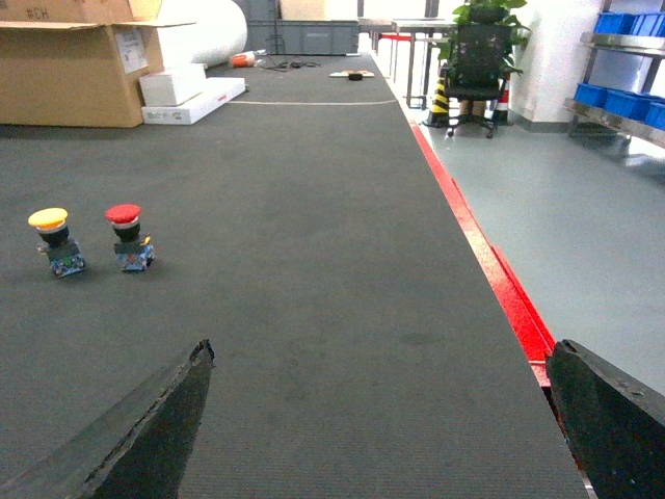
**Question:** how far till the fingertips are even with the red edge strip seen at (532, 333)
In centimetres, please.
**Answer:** About 26.3 cm, forward only.

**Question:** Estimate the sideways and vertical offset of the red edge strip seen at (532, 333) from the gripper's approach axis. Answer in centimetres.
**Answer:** Go 18.9 cm to the right and 21.4 cm down.

